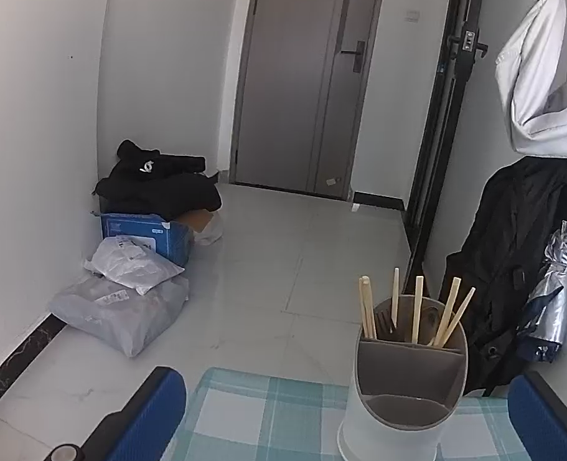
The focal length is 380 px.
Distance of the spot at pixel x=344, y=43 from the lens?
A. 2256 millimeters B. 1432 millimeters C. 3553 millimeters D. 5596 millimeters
A. 2256 millimeters
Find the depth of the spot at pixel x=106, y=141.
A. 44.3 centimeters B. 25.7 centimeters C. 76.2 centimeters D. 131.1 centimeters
D. 131.1 centimeters
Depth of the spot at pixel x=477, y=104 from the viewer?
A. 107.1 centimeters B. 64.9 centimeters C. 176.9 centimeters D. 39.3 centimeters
A. 107.1 centimeters
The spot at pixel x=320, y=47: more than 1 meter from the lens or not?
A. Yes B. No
A. Yes
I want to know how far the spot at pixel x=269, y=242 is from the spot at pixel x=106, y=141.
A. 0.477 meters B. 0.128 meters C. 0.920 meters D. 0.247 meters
C. 0.920 meters
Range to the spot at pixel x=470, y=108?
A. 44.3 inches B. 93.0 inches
A. 44.3 inches
